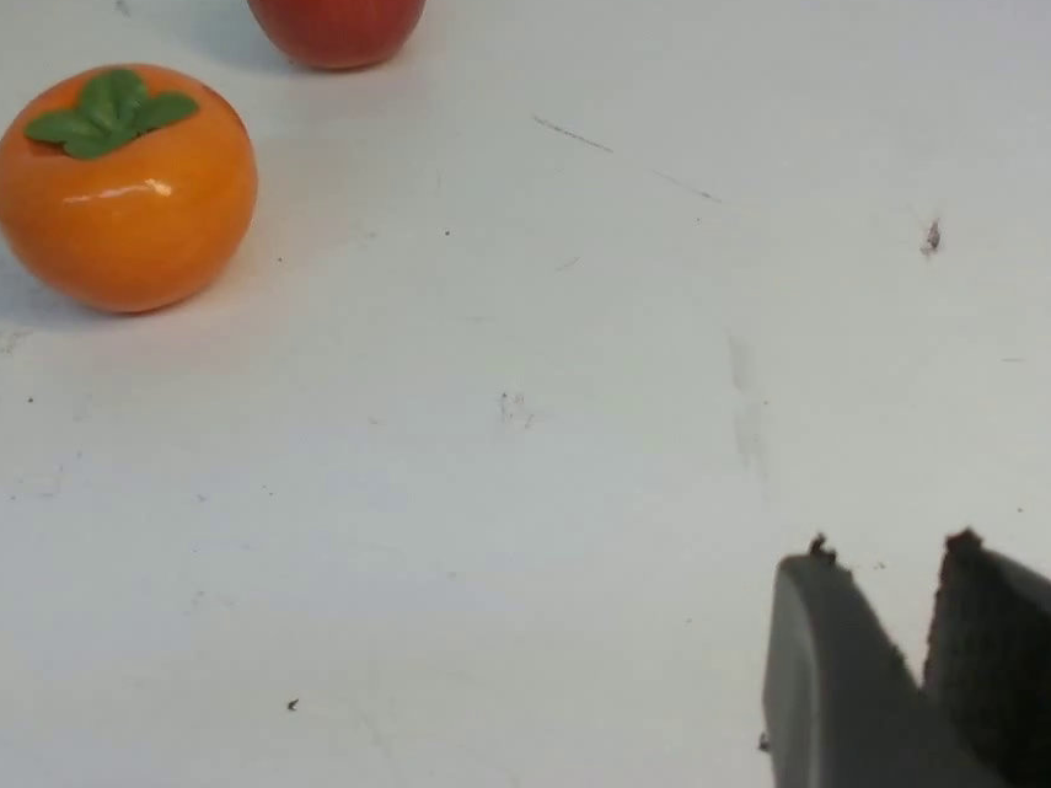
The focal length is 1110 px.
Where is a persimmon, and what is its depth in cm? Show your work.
Pixel: (123, 169)
Edges: (10, 127), (239, 242)
Size in pixels = √((239 - 10)² + (242 - 127)²) = 256 px
True size ≈ 8.0 cm
Depth = focal length · true size / size in pixels = 1110 · 8.0 / 256 = 34.7 cm
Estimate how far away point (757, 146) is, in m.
0.412
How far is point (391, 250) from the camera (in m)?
0.386
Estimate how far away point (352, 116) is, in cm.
45.8
